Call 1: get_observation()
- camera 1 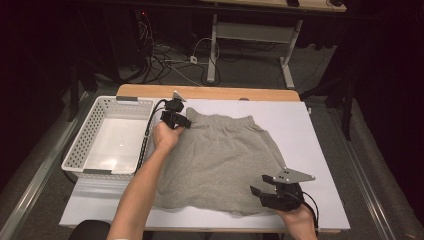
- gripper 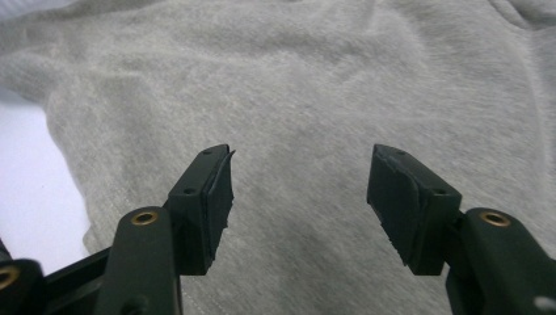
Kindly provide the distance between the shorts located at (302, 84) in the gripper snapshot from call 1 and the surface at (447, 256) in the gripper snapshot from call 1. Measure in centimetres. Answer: 15.0 cm
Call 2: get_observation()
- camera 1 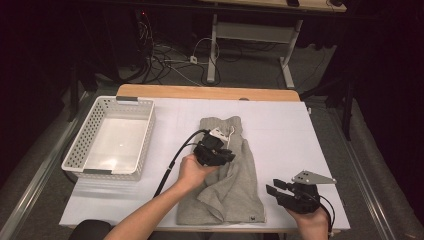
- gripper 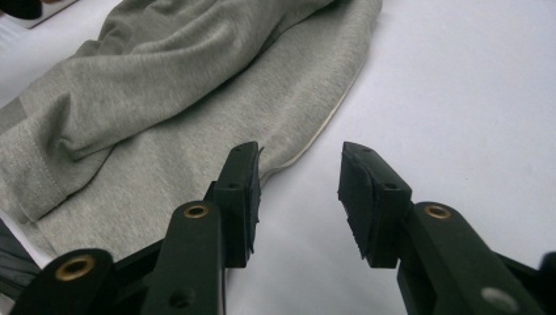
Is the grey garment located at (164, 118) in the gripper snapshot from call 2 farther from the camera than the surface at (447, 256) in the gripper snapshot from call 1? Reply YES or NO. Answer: YES
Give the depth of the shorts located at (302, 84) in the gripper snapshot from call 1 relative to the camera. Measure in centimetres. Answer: 19.8 cm
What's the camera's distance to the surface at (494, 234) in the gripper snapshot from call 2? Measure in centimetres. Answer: 13.0 cm
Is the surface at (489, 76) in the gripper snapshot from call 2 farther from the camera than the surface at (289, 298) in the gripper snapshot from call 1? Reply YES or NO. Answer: YES
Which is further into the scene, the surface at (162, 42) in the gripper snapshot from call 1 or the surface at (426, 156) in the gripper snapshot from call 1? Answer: The surface at (162, 42) in the gripper snapshot from call 1
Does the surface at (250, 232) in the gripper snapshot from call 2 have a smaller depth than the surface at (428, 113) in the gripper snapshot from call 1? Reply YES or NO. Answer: YES
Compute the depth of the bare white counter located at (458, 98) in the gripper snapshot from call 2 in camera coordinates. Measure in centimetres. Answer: 17.6 cm
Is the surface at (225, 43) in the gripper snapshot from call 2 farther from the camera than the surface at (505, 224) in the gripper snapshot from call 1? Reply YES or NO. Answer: YES
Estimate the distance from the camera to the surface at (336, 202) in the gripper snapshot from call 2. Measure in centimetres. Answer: 15.1 cm
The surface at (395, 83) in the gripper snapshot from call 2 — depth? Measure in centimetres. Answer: 19.1 cm
